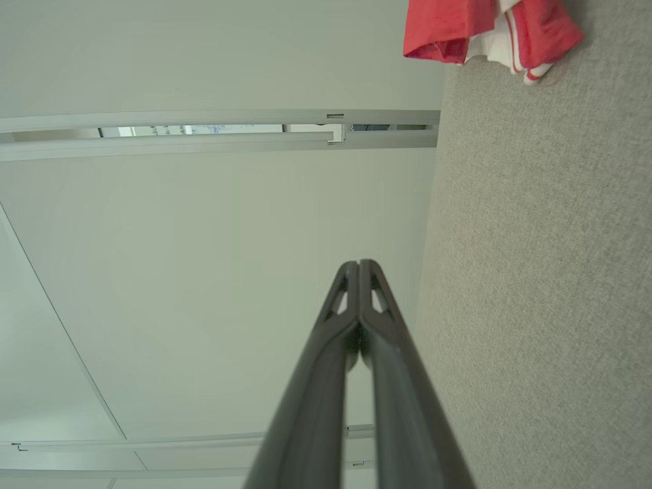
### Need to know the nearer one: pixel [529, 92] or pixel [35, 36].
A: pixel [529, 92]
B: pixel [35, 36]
A: pixel [529, 92]

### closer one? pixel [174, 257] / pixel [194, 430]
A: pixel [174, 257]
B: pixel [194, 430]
A: pixel [174, 257]

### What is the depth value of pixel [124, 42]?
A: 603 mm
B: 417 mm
A: 603 mm

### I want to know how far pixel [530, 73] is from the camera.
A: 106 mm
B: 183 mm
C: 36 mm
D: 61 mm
B: 183 mm

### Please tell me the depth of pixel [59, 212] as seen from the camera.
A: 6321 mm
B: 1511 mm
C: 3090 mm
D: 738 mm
D: 738 mm

